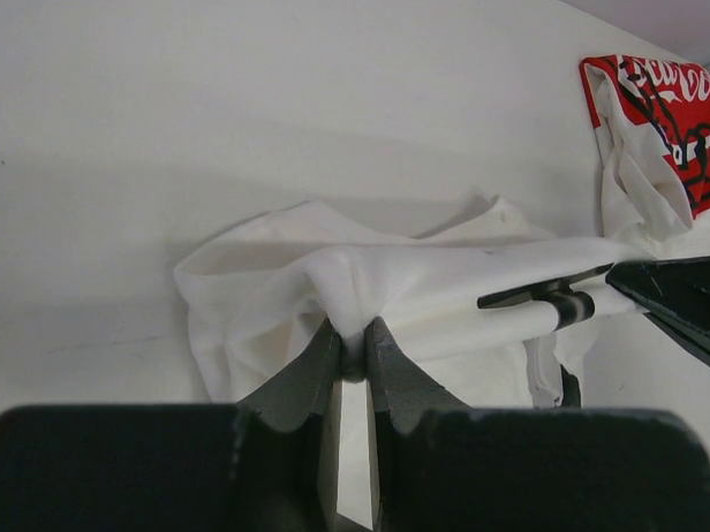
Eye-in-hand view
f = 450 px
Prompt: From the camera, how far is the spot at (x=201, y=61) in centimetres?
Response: That's 22 cm.

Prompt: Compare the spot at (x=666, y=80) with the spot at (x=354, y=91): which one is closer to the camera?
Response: Looks like the spot at (x=354, y=91).

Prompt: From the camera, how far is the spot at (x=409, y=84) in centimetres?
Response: 30 cm, roughly.

